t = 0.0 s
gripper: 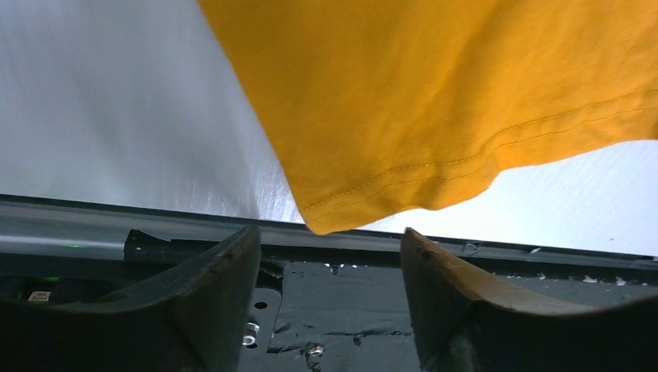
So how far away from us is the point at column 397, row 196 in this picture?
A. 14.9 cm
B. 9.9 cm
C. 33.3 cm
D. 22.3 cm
A
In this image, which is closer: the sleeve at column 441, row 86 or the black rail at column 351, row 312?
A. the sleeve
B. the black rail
A
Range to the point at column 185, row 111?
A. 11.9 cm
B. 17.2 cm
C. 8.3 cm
A
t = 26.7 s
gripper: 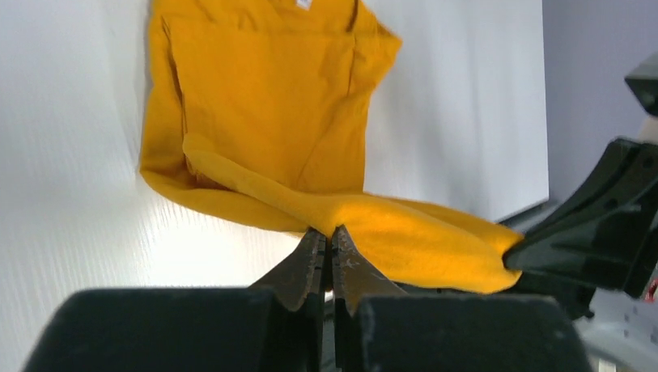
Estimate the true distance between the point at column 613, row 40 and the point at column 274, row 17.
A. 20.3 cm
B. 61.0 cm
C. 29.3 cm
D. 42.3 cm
B
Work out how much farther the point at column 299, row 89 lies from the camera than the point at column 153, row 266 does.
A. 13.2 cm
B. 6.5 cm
B
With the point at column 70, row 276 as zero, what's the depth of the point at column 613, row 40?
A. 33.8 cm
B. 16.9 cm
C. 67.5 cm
A
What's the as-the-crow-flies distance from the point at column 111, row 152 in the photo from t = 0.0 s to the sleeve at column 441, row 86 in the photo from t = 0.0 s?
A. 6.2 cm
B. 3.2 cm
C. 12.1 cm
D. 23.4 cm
C
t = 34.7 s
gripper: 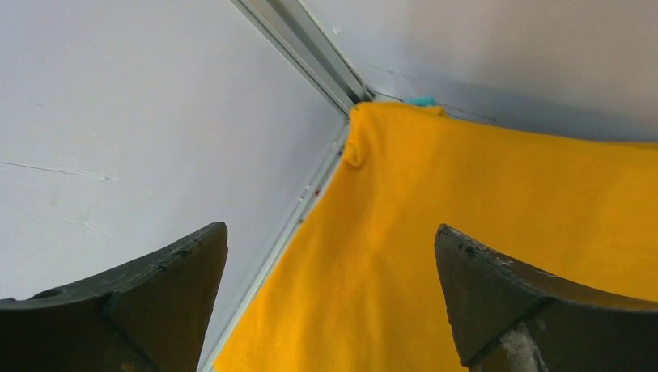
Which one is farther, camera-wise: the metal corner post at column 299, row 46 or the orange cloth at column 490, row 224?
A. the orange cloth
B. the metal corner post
B
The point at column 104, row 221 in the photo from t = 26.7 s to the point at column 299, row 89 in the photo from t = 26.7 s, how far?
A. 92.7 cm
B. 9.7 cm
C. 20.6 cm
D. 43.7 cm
C
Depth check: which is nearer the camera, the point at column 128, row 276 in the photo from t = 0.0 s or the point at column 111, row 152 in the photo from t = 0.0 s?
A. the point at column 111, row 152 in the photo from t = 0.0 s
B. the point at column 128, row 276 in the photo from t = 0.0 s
A
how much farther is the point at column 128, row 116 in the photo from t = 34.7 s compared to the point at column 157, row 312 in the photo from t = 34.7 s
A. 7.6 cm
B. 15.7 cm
B
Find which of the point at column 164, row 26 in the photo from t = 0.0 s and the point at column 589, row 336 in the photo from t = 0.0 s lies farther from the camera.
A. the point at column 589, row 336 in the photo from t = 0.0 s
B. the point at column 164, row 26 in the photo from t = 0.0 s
B
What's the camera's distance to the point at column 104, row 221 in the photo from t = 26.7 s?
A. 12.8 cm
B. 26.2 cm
B
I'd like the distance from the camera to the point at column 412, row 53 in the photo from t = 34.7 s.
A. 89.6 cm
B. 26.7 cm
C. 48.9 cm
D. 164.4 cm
B
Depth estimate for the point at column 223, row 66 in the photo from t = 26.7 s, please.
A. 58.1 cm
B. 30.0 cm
B
